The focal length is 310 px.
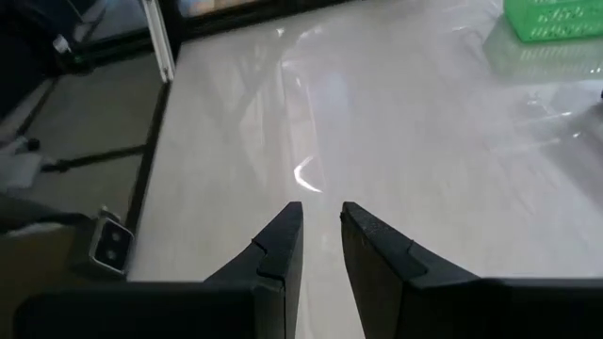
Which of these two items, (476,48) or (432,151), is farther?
(476,48)

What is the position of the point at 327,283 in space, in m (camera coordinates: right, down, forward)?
(0.023, 0.098, 0.255)

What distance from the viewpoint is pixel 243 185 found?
0.335 m

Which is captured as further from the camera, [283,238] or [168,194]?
[168,194]

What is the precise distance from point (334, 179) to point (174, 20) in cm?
43.3

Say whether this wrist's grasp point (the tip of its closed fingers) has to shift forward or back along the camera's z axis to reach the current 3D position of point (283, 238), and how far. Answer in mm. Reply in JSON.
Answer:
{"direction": "back", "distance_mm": 33}

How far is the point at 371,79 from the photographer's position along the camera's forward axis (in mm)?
407

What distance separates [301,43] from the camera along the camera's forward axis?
0.497 m

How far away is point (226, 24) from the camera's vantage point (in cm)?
56.1

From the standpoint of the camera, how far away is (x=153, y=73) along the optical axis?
530 mm

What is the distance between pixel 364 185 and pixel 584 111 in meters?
0.243

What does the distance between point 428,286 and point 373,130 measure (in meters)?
0.307

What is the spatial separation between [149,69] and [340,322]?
522 millimetres

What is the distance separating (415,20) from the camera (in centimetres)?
47.8

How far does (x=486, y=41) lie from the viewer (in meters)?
0.411

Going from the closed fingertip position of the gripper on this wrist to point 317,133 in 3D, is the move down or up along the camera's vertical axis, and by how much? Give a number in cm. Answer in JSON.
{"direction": "up", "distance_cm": 5.8}

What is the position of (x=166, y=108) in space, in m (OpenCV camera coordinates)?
(-0.198, -0.086, 0.452)

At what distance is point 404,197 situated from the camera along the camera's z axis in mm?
290

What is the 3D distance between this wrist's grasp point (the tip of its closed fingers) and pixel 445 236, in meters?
0.194

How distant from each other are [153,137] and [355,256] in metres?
0.400

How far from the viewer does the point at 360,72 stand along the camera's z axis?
422mm

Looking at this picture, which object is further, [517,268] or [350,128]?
[350,128]

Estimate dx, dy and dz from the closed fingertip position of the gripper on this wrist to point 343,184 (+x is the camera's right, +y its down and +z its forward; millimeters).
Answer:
(34, -1, 204)

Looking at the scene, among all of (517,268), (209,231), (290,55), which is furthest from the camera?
(290,55)

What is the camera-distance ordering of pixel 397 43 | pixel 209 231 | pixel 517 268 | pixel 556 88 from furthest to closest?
pixel 397 43
pixel 556 88
pixel 209 231
pixel 517 268

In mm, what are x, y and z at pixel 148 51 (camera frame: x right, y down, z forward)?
(-287, -219, 577)

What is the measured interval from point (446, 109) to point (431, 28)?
17.8 cm
